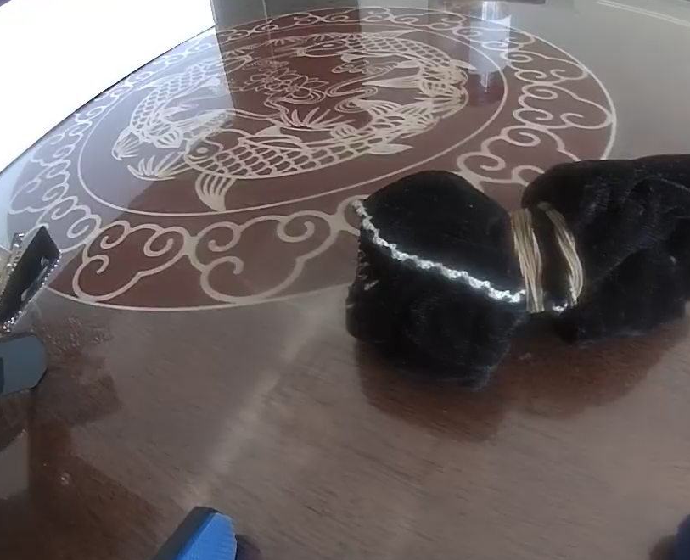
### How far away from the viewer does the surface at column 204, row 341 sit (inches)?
6.4

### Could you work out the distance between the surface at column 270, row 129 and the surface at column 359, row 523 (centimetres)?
20.0

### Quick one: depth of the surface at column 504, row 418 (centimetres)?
12.5

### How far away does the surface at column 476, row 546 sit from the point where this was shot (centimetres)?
10.3

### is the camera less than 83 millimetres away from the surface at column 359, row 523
No.

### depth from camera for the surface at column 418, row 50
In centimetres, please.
31.2

